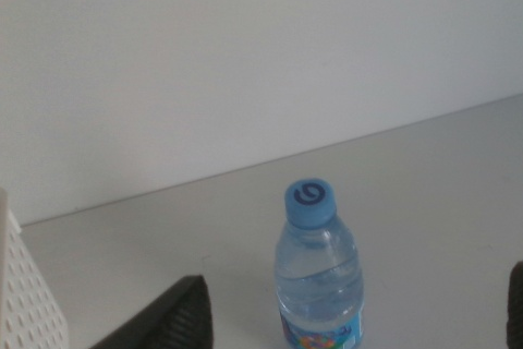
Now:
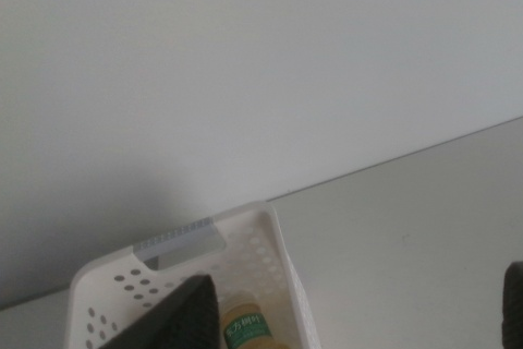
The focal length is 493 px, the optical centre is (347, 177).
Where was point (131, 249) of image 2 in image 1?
out of view
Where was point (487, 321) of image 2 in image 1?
[257, 332]
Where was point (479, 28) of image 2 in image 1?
[272, 26]
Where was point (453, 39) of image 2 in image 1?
[245, 33]
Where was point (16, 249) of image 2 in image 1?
out of view
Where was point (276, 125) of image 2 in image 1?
[29, 106]
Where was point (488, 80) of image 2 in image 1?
[287, 86]
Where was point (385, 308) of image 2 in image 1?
hidden
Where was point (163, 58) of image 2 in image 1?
out of view
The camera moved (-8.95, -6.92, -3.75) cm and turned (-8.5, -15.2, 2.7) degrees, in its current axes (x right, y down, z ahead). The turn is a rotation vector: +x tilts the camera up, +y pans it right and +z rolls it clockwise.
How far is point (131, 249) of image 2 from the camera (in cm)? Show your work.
Match in image 1: out of view, so can't triangulate
Estimated depth ≈ 43.3 cm
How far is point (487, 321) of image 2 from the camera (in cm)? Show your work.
Match in image 1: (257, 332)
Lens distortion: small
With the camera's turn undone = (257, 332) rotated by (8.5, 15.2, -2.7) degrees = (395, 254)
Parallax in x = 395 - 487 = -92 px
Pixels from centre = 395 - 347 = 48 px
Depth = (focal length · move right - pixels from centre · move ahead) / parallax = (493 · (-8.95) - 48 · (-3.75)) / (-92) = (-4412.35 - (-180)) / (-92) = -4232.35 / (-92) = 46.0 cm
